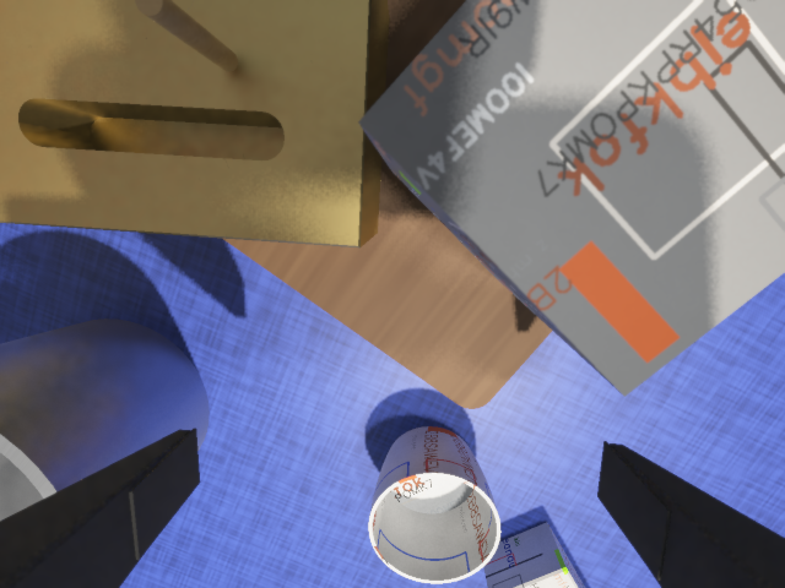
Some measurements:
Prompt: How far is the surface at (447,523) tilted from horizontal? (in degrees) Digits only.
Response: 81

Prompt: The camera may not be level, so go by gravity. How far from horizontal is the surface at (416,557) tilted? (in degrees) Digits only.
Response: 87

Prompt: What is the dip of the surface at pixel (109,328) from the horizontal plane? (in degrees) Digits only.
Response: 85

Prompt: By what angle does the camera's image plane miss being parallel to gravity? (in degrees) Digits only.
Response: 77

